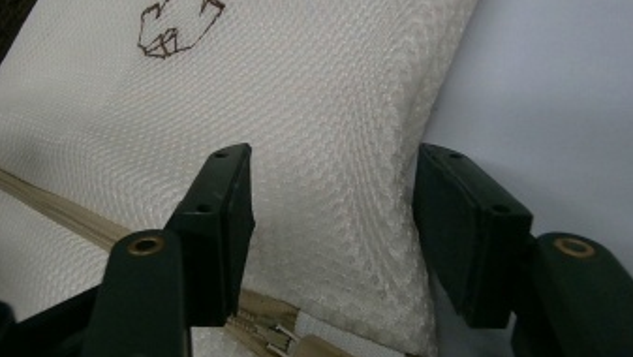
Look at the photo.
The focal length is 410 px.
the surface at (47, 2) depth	264 mm.
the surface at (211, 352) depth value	99 mm.
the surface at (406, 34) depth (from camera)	107 mm.
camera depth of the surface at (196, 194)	77 mm.
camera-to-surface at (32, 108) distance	214 mm.
